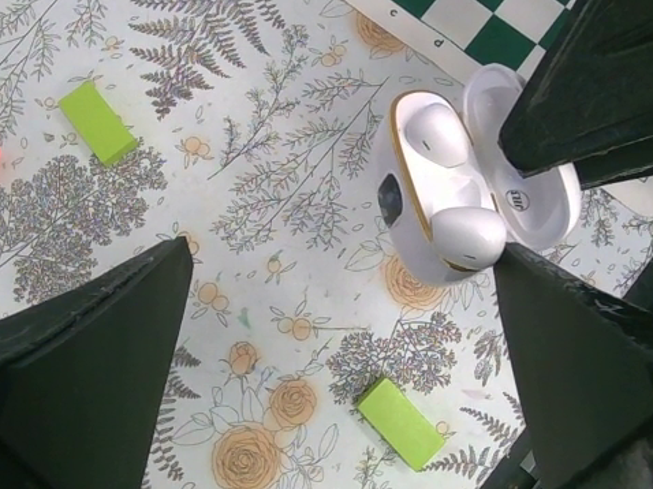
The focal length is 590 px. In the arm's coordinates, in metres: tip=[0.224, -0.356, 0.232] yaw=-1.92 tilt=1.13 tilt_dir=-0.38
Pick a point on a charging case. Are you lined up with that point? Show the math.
Charging case: at (424, 187)
Going straight down, the gripper lands at: (319, 302)
Gap right in the image ≈ 0.021 m
Gap up in the image ≈ 0.016 m
Image right, in the arm's axes = (cos(yaw), sin(yaw)) = (cos(-1.92), sin(-1.92)) = (-0.342, -0.940)
Image up, in the arm's axes = (-sin(yaw), cos(yaw)) = (0.940, -0.342)
Move = gap right × image right + gap up × image up = 0.021 × (-0.342, -0.940) + 0.016 × (0.940, -0.342) = (0.008, -0.025) m
Goal = tip + move = (0.224, -0.356) + (0.008, -0.025) = (0.232, -0.381) m
Length of the move = √(0.008² + (-0.025)²) = 0.026 m
Lined up (within 0.02 m)? 0.026 ≥ 0.02, so no
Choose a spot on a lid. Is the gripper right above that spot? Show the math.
Lid: at (540, 201)
Going straight down, the gripper lands at: (319, 302)
Gap right in the image ≈ 0.051 m
Gap up in the image ≈ 0.013 m
Image right, in the arm's axes = (cos(yaw), sin(yaw)) = (cos(-1.92), sin(-1.92)) = (-0.342, -0.940)
Image up, in the arm's axes = (-sin(yaw), cos(yaw)) = (0.940, -0.342)
Move = gap right × image right + gap up × image up = 0.051 × (-0.342, -0.940) + 0.013 × (0.940, -0.342) = (-0.005, -0.052) m
Goal = tip + move = (0.224, -0.356) + (-0.005, -0.052) = (0.219, -0.408) m
Length of the move = √((-0.005)² + (-0.052)²) = 0.052 m
Lined up (within 0.02 m)? 0.052 ≥ 0.02, so no
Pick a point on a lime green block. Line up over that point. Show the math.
Lime green block: at (387, 410)
Going straight down, the gripper lands at: (319, 302)
Gap right in the image ≈ 0.040 m
Gap up in the image ≈ -0.062 m
Image right, in the arm's axes = (cos(yaw), sin(yaw)) = (cos(-1.92), sin(-1.92)) = (-0.342, -0.940)
Image up, in the arm's axes = (-sin(yaw), cos(yaw)) = (0.940, -0.342)
Move = gap right × image right + gap up × image up = 0.040 × (-0.342, -0.940) + (-0.062) × (0.940, -0.342) = (-0.072, -0.016) m
Goal = tip + move = (0.224, -0.356) + (-0.072, -0.016) = (0.152, -0.372) m
Length of the move = √((-0.072)² + (-0.016)²) = 0.074 m
Lined up to begin with (within 0.02 m)? 0.074 ≥ 0.02, so no
